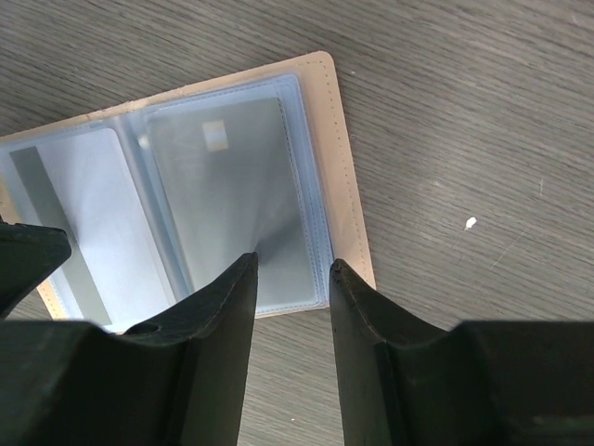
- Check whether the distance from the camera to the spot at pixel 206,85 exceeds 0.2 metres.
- no
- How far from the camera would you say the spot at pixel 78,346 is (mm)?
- ~35 millimetres
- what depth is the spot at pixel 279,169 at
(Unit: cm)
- ~14.3 centimetres
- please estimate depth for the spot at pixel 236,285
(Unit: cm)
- ~10.9 centimetres
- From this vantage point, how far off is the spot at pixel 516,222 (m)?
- ~0.148 metres
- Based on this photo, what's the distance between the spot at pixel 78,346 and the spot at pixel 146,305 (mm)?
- ~143 millimetres
